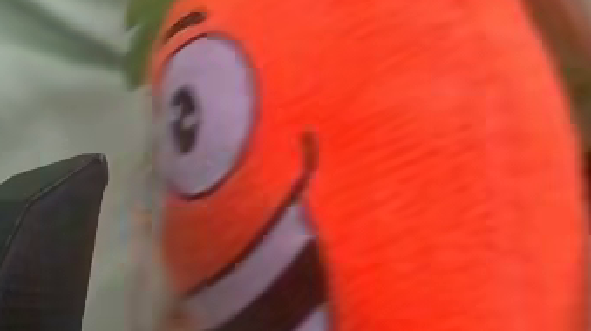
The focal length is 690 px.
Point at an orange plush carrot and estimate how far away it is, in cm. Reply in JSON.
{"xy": [377, 227], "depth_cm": 7.5}
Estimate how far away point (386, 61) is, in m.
0.079
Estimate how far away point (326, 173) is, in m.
0.079
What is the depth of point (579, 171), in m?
0.082
